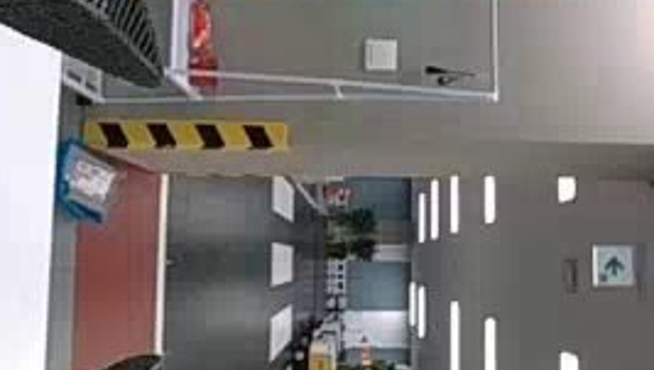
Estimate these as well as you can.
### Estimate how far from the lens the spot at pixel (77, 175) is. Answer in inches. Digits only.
77.6

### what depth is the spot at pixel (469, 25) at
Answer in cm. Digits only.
213.1

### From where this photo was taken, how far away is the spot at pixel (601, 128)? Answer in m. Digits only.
2.016

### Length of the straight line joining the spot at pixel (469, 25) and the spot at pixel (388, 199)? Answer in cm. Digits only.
1011.9

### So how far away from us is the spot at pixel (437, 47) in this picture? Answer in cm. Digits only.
212.6

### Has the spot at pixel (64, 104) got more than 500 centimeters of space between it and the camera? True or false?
false

